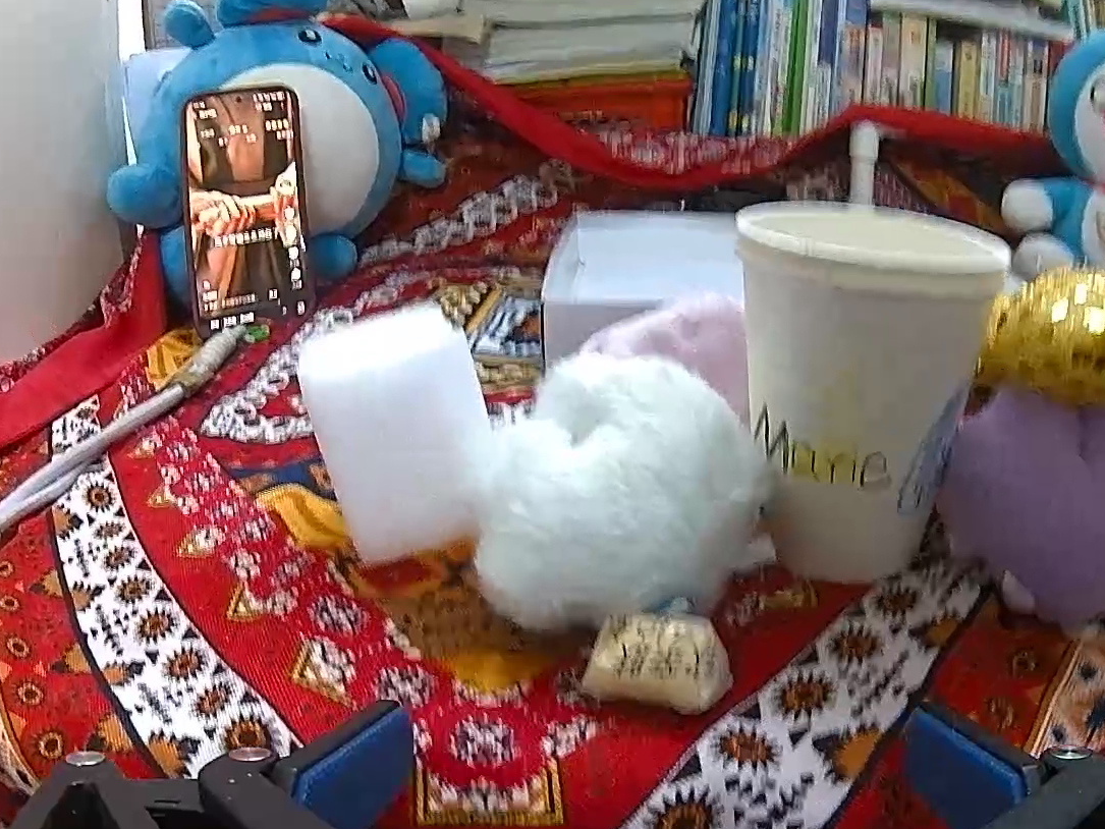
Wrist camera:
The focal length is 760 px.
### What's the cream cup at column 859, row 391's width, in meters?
Side to side, the width of the cream cup at column 859, row 391 is about 0.059 m.

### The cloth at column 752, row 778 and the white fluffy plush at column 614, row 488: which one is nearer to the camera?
In the comparison between the cloth at column 752, row 778 and the white fluffy plush at column 614, row 488, the closer to the camera is the cloth.

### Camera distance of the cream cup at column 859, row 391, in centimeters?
From the viewpoint of this photo, the cream cup at column 859, row 391 is 18.1 cm away.

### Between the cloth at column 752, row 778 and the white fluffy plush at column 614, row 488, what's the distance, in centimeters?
The real-world distance between the cloth at column 752, row 778 and the white fluffy plush at column 614, row 488 is approximately 7.5 cm.

